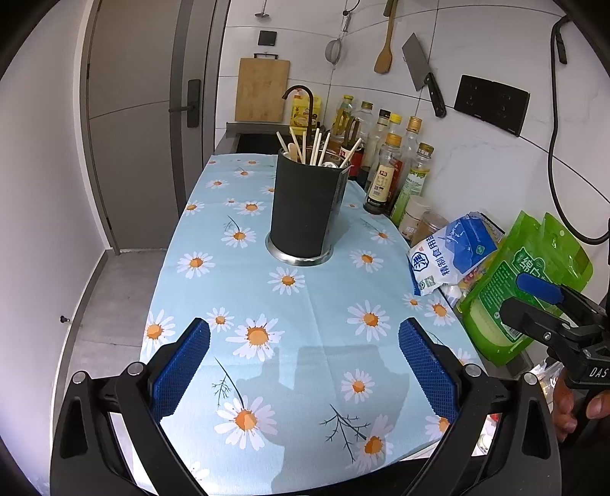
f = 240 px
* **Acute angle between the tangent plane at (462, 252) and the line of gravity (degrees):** 8
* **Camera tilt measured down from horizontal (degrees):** 38
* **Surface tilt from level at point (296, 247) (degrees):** 88
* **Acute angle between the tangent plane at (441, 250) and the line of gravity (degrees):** 24
